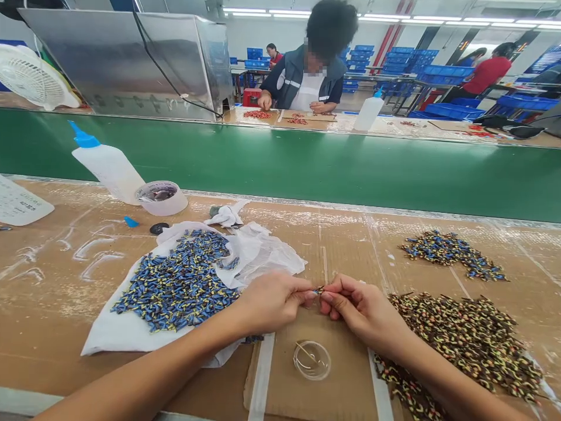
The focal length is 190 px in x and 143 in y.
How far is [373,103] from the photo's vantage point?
0.81 metres

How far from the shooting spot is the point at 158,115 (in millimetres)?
958

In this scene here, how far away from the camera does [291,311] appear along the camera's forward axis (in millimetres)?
220

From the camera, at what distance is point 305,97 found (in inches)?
48.43

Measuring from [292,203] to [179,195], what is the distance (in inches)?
10.40

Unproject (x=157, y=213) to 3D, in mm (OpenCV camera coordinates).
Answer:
(-273, 9, 397)

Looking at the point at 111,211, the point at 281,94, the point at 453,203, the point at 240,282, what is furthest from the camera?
the point at 281,94

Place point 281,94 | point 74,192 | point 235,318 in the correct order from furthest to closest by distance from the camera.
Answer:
point 281,94, point 74,192, point 235,318

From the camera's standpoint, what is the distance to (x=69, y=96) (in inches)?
41.94

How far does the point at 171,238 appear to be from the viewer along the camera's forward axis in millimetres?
341

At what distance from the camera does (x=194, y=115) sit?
936 mm

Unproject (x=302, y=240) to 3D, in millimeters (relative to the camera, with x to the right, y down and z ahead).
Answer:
(42, 79, 365)

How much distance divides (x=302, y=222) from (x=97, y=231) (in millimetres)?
434

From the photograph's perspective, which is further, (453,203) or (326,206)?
(453,203)

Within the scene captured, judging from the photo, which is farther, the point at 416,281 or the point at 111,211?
the point at 111,211

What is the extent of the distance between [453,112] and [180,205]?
4.36m

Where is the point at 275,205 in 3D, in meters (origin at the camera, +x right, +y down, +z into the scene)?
(-0.013, -0.015, 0.446)

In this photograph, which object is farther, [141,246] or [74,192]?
[74,192]

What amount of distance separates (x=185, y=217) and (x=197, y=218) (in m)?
0.03

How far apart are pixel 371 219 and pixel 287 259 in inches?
9.09

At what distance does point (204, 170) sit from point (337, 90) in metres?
1.11

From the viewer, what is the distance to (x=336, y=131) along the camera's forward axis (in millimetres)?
923

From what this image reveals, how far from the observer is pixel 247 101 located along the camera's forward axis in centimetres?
387.1
